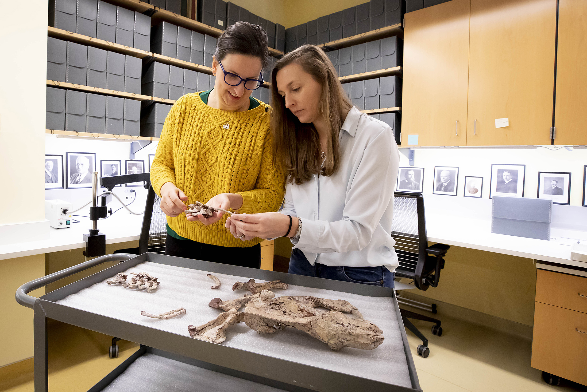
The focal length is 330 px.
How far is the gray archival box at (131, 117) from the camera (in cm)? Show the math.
Opposite edges: (132, 99), (131, 135)
True size ≈ 27.4 cm
Size in the image = √((132 − 131)² + (135 − 99)²) = 36 px
Depth = focal length × true size ÷ size in the image = 330 × 27.4 ÷ 36 = 251.2 cm
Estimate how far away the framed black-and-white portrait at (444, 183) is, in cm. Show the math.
Opposite edges: (445, 166), (445, 195)
True size ≈ 26.3 cm
Size in the image = 195 − 166 = 29 px
Depth = focal length × true size ÷ size in the image = 330 × 26.3 ÷ 29 = 299.3 cm
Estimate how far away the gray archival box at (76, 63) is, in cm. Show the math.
Opposite edges: (77, 43), (75, 83)
True size ≈ 26.9 cm
Size in the image = √((77 − 75)² + (83 − 43)²) = 40 px
Depth = focal length × true size ÷ size in the image = 330 × 26.9 ÷ 40 = 221.9 cm
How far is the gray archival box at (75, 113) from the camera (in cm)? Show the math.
Opposite edges: (76, 91), (75, 131)
True size ≈ 26.8 cm
Size in the image = √((76 − 75)² + (131 − 91)²) = 40 px
Depth = focal length × true size ÷ size in the image = 330 × 26.8 ÷ 40 = 221.1 cm
